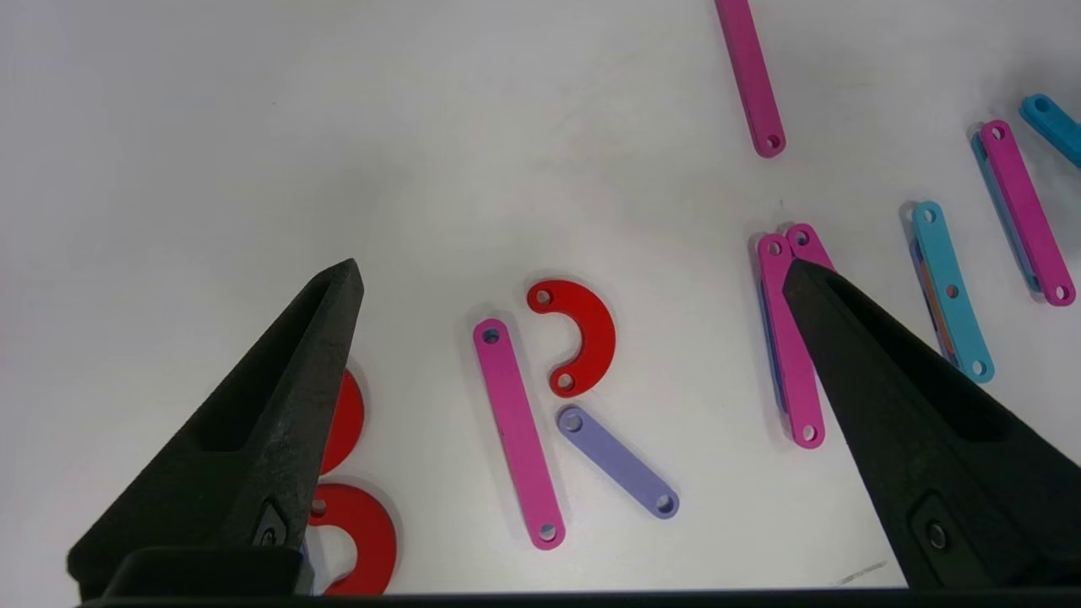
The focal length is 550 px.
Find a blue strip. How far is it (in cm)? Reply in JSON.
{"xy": [974, 361], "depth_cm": 34.0}
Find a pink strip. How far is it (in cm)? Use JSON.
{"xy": [524, 453], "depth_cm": 30.3}
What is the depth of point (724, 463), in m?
0.325
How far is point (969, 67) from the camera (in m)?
0.374
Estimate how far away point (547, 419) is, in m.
0.315
